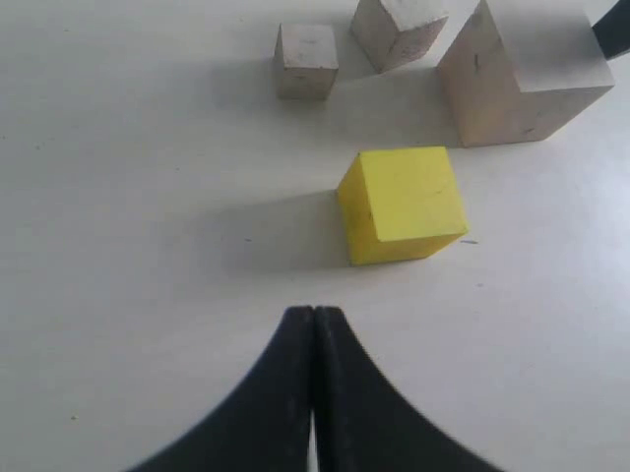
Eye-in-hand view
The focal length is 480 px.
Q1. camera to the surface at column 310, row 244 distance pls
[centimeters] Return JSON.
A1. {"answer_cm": 33.7}

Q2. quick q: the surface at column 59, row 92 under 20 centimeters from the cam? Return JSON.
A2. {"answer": false}

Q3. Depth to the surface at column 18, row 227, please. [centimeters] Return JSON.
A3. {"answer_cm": 30.5}

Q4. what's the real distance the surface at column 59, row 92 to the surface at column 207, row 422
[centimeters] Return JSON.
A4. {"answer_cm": 33.8}

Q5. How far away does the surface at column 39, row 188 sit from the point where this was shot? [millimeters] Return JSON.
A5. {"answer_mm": 316}

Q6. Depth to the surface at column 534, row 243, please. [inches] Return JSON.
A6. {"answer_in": 14.6}

